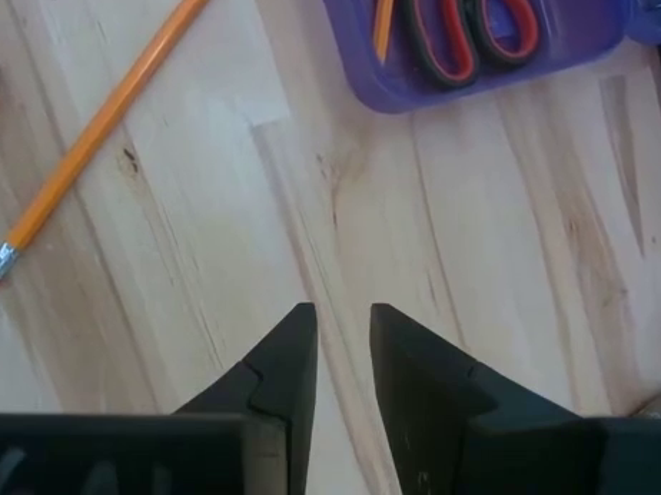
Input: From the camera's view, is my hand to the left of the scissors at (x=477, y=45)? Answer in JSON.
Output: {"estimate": true}
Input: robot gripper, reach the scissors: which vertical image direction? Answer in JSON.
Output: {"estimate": "up"}
